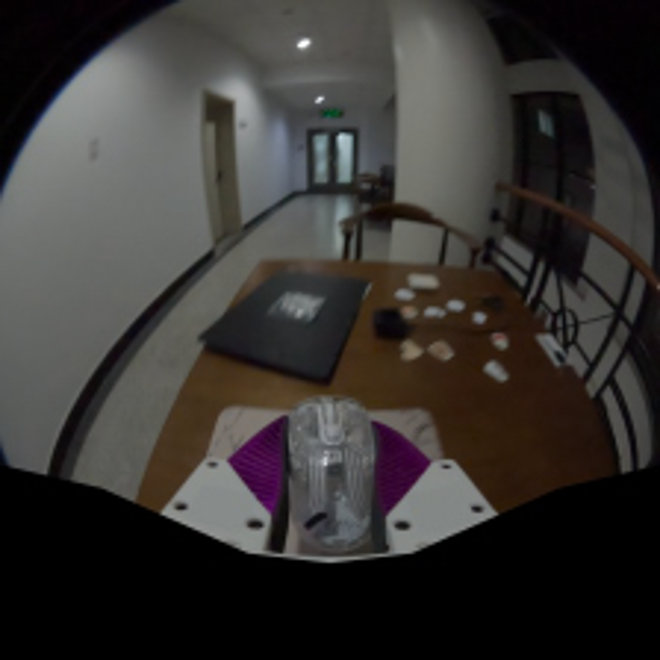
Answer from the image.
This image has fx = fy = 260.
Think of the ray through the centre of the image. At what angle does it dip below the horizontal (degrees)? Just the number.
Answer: 37
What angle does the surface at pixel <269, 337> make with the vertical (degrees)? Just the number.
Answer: 87
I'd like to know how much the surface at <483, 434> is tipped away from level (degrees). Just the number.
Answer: 0
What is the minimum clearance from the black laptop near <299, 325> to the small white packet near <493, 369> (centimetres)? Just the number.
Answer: 22.8
